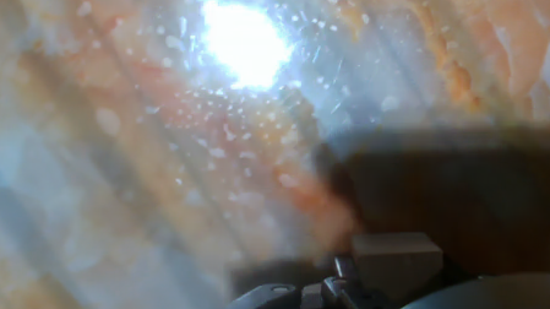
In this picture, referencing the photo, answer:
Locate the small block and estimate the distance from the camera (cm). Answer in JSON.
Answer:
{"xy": [397, 259], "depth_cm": 14.8}

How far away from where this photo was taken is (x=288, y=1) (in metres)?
0.210

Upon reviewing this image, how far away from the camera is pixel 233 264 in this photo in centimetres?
22.1

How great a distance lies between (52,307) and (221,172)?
8.5 centimetres

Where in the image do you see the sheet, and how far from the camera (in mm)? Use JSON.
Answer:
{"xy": [83, 128], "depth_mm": 217}

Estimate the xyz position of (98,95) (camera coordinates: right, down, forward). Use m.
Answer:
(-0.067, -0.023, 0.215)

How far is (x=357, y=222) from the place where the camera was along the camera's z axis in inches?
8.58

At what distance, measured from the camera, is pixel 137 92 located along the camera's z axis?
21.5 centimetres

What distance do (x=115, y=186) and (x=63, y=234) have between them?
0.028m

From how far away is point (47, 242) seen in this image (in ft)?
0.727

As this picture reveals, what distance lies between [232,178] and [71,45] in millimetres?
79

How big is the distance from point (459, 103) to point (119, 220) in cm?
14.0

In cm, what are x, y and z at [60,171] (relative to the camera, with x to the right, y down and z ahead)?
(-8.3, 0.6, 21.9)

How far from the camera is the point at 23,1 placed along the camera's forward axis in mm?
213

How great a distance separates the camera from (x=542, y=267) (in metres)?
0.217

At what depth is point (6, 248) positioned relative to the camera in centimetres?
22.2
